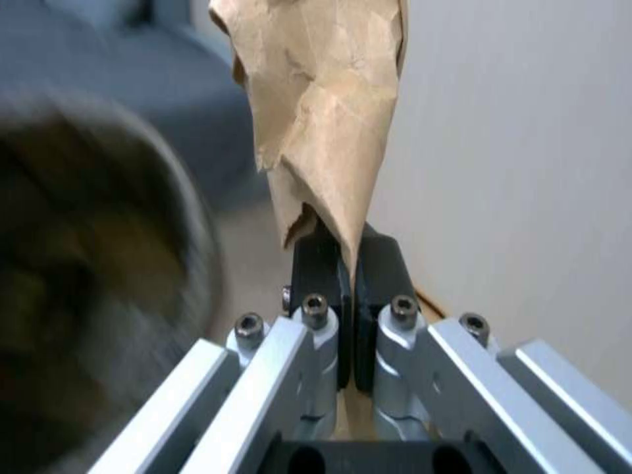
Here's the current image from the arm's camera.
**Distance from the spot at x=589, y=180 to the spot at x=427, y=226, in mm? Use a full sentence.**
The spot at x=427, y=226 and the spot at x=589, y=180 sit about 306 millimeters from each other.

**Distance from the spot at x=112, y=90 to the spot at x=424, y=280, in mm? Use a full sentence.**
The spot at x=424, y=280 and the spot at x=112, y=90 sit about 815 millimeters from each other.

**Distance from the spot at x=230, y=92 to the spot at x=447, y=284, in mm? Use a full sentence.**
The spot at x=447, y=284 and the spot at x=230, y=92 sit about 658 millimeters from each other.

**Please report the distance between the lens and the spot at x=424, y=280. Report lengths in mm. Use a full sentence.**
Measured from the camera, the spot at x=424, y=280 is 808 millimeters away.

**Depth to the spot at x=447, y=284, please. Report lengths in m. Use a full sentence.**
Measured from the camera, the spot at x=447, y=284 is 0.766 meters away.

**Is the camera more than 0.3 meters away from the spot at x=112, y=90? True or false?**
True.

